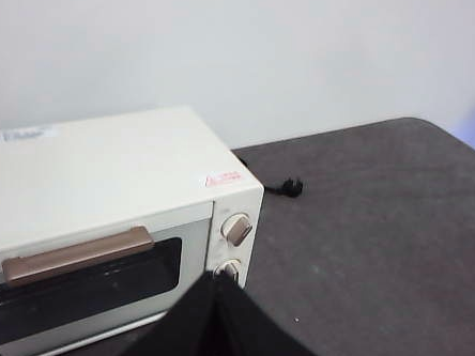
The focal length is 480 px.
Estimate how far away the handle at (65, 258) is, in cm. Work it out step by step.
Physical size ≈ 13.3 cm
Edges: (5, 274), (151, 237)
Size in the image = sqrt((151 - 5)^2 + (274 - 237)^2) = 151 px
Depth = focal length * physical size / size in the image = 480 * 13.3 / 151 = 42.3 cm
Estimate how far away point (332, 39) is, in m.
0.935
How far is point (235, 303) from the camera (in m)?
0.108
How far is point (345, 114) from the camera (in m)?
1.079
